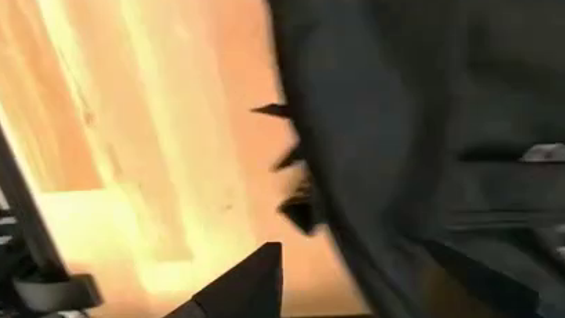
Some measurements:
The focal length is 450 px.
Q: Is the point at (506,82) nearer to the point the photo was taken from than the point at (79,50)? Write 1 for yes and 0 for no.
A: 1
Q: Tell me if the point at (15,22) is beyond 60 cm from the camera. Write 1 for yes and 0 for no.
A: 0
Q: What's the distance from my viewpoint to the point at (256,11)? Answer in centimetres. No need to be exact.
A: about 22 cm
Q: Which is farther away in this picture, the point at (185,212) or the point at (220,75)?
A: the point at (185,212)
Q: Estimate the true distance between the point at (97,143) and the point at (79,50). Answer in centimetres. No need to be exact.
A: about 5 cm
Q: the point at (97,143) further than 13 cm from cam
Write 1 for yes and 0 for no.
A: 1
